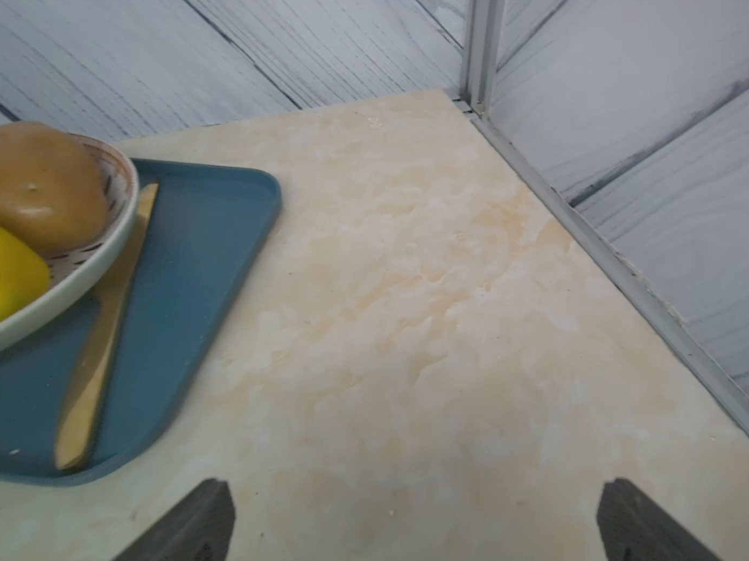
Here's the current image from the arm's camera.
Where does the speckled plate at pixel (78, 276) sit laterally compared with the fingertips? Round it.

Left: 0.18 m.

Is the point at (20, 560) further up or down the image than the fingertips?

Down.

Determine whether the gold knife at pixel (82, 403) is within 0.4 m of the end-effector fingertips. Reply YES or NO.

YES.

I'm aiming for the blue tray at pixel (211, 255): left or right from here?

Left.

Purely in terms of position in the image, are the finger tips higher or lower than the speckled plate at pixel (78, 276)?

Lower.

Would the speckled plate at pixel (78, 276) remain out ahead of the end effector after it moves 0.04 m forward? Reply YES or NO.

YES.

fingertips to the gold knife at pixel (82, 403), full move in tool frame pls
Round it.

Left: 0.17 m / down: 0.04 m / forward: 0.07 m.

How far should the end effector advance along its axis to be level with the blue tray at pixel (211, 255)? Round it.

0.16 m.

